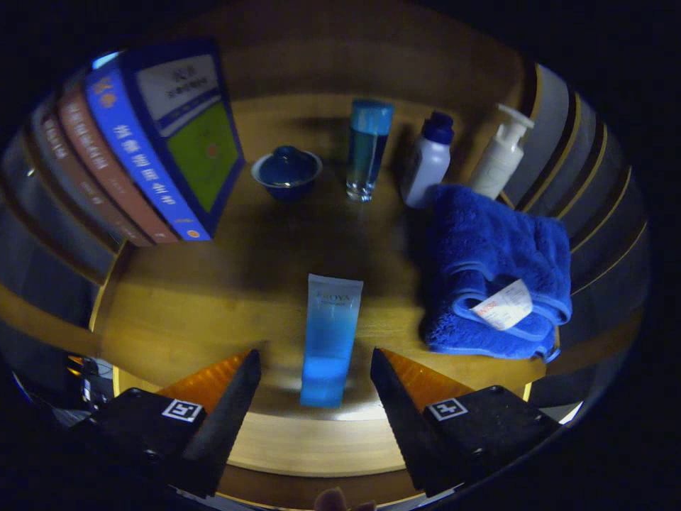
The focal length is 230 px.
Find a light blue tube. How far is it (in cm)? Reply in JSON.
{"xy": [329, 327], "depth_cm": 16.8}
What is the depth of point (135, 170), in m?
0.13
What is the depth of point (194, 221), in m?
0.20
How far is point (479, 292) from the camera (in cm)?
12.7
